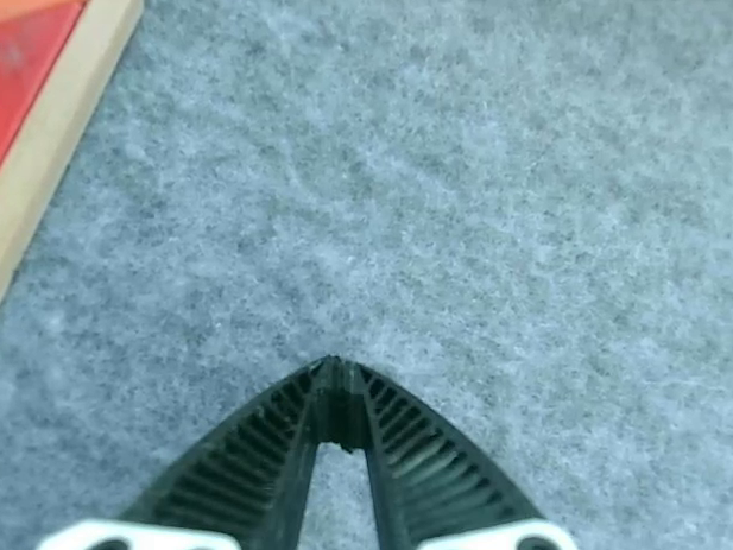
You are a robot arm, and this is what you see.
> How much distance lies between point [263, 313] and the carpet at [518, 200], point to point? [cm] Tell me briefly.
Around 8.4cm.
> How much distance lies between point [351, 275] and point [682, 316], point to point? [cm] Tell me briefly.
Around 10.3cm.
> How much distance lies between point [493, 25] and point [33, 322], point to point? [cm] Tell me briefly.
Around 16.0cm.
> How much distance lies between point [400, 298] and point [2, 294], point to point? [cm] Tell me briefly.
Around 9.9cm.
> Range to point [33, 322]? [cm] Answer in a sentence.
I'd say 13.1cm.
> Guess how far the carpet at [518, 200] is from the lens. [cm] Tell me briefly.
Estimated at 16.3cm.
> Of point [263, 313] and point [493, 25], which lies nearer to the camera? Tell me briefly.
Should be point [263, 313].
